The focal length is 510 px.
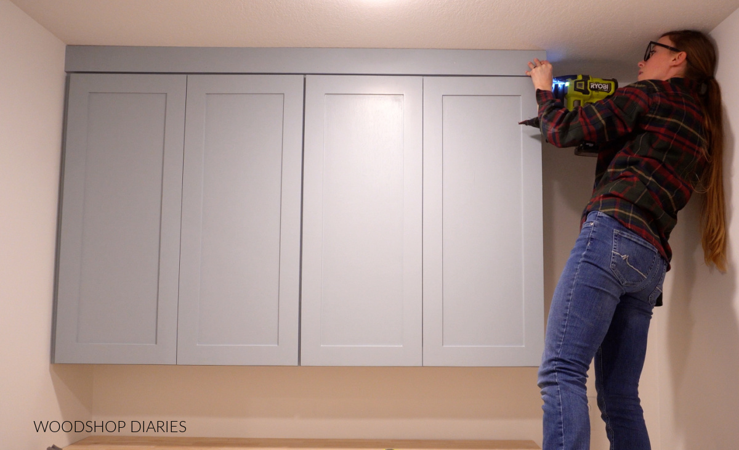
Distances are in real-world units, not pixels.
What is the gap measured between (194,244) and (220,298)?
25cm

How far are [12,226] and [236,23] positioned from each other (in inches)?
44.3

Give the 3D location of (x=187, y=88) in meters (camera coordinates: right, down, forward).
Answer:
(-0.76, -0.57, 2.14)

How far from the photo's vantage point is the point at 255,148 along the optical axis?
2.12m

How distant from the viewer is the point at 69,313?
6.79 ft

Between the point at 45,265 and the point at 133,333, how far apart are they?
0.45 metres

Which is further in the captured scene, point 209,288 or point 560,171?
point 560,171

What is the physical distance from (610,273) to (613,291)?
0.20ft

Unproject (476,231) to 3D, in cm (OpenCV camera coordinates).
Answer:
(44, 3, 208)

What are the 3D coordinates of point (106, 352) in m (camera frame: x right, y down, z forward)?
(-1.06, 0.51, 2.05)

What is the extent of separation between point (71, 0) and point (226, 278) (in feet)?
3.80

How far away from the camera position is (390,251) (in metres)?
2.07

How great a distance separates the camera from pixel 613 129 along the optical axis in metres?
1.75

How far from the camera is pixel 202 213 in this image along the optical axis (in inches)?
82.4

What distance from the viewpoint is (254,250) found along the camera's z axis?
2082mm

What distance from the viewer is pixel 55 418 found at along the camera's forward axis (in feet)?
6.94

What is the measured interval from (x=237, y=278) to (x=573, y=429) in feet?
4.35

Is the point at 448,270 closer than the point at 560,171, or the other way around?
the point at 448,270

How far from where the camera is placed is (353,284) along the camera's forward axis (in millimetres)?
2061

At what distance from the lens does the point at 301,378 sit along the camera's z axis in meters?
2.37
